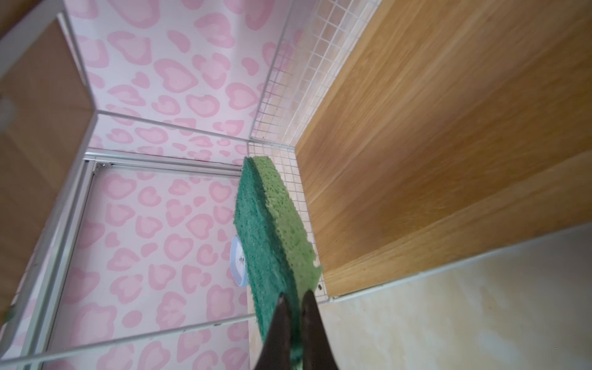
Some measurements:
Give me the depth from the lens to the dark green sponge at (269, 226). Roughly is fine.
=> Roughly 11 cm from the viewpoint.
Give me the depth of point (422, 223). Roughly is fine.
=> Roughly 14 cm from the viewpoint.
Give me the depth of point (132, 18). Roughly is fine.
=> Roughly 32 cm from the viewpoint.
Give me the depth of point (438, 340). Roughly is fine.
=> Roughly 13 cm from the viewpoint.
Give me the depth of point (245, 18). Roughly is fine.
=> Roughly 34 cm from the viewpoint.
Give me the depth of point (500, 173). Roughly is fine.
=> Roughly 10 cm from the viewpoint.
